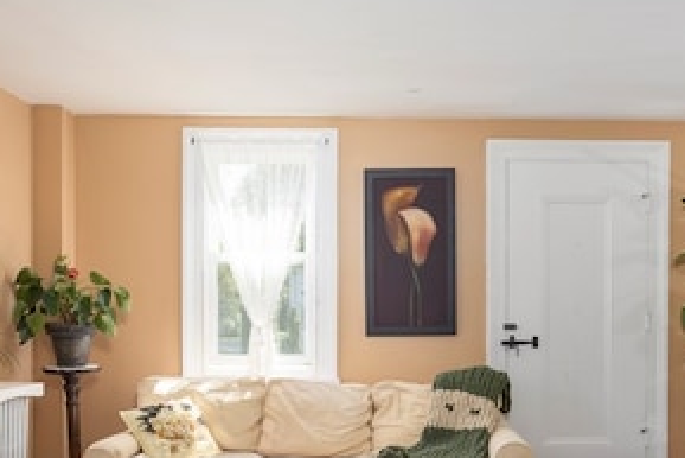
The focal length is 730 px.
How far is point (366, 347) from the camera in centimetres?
438

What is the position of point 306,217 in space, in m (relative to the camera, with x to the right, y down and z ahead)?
(-0.21, -0.05, 4.47)

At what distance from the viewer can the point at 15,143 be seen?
4.24 m

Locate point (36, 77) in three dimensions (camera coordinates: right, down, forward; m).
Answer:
(-1.55, -0.75, 3.94)

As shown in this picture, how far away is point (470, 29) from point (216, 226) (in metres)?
2.00

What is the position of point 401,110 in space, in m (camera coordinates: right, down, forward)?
(0.36, -0.68, 4.41)

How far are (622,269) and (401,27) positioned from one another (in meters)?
2.17

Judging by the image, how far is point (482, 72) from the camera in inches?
147

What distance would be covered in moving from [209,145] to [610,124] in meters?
2.46

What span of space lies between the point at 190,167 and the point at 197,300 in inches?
31.6

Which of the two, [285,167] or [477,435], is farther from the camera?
[285,167]

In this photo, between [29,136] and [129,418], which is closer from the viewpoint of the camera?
[129,418]

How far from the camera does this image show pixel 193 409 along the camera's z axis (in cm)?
377

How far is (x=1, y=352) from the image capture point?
3966 millimetres

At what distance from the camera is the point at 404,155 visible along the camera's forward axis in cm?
453

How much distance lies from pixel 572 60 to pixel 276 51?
140cm

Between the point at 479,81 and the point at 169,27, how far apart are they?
1570 mm

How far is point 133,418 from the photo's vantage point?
3.59 metres

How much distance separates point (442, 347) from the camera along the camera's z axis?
436cm

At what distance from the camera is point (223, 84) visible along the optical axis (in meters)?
3.98

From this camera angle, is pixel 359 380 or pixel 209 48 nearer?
pixel 209 48
